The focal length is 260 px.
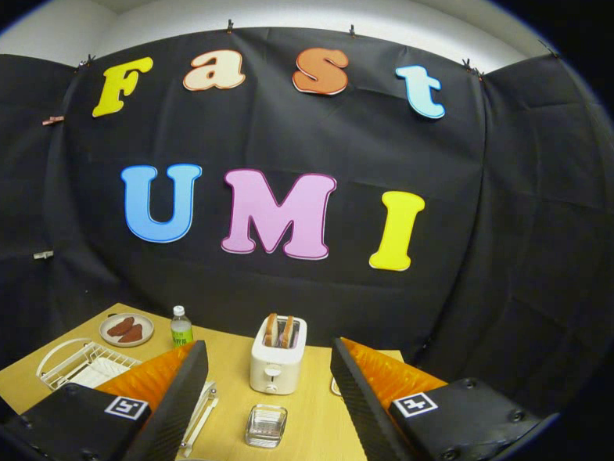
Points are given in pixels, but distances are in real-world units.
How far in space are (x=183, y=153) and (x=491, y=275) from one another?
3.975ft

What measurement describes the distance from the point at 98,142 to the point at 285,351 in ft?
3.645

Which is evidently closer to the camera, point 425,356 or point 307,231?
point 307,231

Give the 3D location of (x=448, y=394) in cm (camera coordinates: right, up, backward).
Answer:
(5.6, -6.7, -6.4)

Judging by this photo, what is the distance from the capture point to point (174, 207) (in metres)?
0.784

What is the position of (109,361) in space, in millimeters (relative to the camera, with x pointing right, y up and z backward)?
(-531, -413, -457)

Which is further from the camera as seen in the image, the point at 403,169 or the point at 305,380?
the point at 403,169

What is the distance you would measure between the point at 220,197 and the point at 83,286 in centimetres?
81.7

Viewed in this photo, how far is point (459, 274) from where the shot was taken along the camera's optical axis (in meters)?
0.898

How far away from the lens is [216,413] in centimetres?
40.8

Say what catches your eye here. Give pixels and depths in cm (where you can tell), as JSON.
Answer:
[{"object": "small bottle", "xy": [181, 327], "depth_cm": 55.6}, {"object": "small clear glass dish", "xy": [267, 426]}, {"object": "white wire dish rack", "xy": [79, 363]}, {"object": "wooden table", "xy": [314, 436]}, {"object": "white toaster", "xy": [277, 358], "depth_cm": 49.2}]

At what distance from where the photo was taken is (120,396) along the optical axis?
5.4cm

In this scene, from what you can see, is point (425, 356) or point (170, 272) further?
point (425, 356)

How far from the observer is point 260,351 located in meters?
0.506

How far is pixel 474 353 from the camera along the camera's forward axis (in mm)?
691

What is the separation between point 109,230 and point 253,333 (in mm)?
726

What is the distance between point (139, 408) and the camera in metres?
0.051

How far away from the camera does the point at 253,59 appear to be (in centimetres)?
72.6
